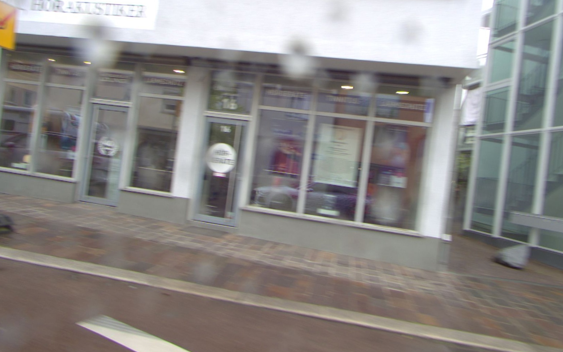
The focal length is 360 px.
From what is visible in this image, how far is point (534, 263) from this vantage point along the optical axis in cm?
874

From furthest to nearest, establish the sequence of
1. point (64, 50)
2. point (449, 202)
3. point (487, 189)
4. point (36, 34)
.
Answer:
point (487, 189), point (64, 50), point (36, 34), point (449, 202)

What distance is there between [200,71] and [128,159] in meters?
2.41

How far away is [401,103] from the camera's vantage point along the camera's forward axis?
683 cm

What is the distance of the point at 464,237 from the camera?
450 inches

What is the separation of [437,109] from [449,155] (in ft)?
2.84

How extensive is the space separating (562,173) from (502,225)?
3.23 metres

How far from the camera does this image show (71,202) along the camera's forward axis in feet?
26.3

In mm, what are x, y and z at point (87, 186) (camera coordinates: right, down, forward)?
(-4281, 215, 7991)

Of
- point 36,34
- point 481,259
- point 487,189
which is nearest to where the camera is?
point 36,34

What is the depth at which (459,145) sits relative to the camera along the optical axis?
21.8 feet

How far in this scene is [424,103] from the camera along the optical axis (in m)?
7.71

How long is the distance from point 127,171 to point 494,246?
10.1 meters

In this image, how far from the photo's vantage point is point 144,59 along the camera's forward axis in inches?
289

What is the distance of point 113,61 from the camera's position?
26.2ft

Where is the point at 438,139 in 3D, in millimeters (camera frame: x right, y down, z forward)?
(2948, -660, 6616)

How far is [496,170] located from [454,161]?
7.98 meters

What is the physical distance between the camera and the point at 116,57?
24.4 feet

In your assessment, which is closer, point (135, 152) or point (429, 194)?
point (429, 194)

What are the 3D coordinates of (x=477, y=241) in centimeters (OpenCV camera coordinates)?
(601, 194, 1085)

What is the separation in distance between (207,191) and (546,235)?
31.7 ft

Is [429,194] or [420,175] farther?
[420,175]

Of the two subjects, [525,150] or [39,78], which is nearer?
[39,78]
